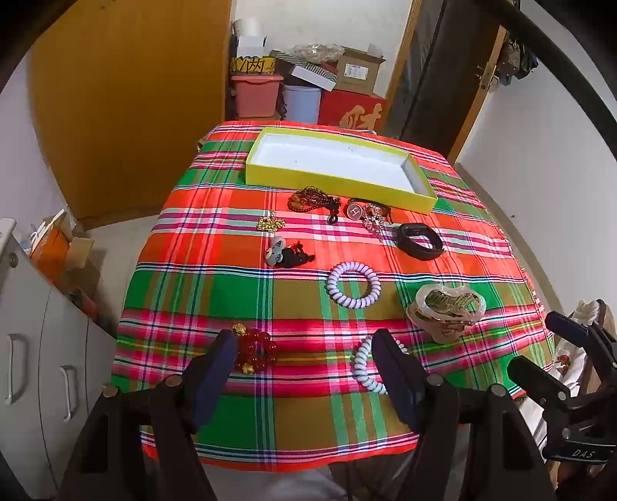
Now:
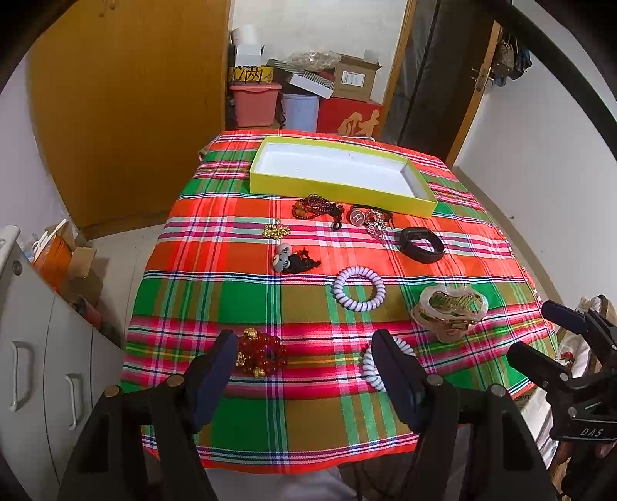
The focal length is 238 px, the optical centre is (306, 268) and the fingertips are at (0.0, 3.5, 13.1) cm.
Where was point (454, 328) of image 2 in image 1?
[450, 329]
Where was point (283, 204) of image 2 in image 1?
[279, 196]
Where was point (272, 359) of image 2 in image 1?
[261, 356]
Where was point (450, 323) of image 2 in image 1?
[446, 324]
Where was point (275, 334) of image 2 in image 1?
[265, 330]
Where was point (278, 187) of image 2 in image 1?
[274, 179]
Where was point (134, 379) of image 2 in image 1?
[124, 373]
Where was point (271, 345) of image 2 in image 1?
[261, 342]
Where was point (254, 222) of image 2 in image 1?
[249, 214]
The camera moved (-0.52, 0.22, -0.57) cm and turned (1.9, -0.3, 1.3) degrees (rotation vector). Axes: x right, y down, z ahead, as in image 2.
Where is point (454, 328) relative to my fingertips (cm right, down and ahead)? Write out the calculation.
Match in image 1: (450, 329)
Lens distortion: too large to triangulate
Depth by eye ≈ 19.7 cm
Right of the camera ≈ 14.7 cm
Down from the camera ≈ 5.9 cm
Offset = (right, down, depth) − fingertips = (14.7, 5.9, 19.7) − (0.0, 3.5, 13.1) = (14.7, 2.4, 6.6) cm
Would the fingertips close on that exact spot? no
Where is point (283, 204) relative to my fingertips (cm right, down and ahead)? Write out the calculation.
Match in image 1: (279, 196)
Lens distortion: small
Without the rotation = (279, 196) rotated by (-1.9, 0.3, -1.3) degrees = (279, 205)
Disparity in x = 279 − 283 = -4 px, too small to triangulate
Depth by eye ≈ 30.7 cm
Right of the camera ≈ -3.1 cm
Down from the camera ≈ -8.6 cm
Offset = (right, down, depth) − fingertips = (-3.1, -8.6, 30.7) − (0.0, 3.5, 13.1) = (-3.1, -12.1, 17.6) cm
Would the fingertips close on that exact spot? no
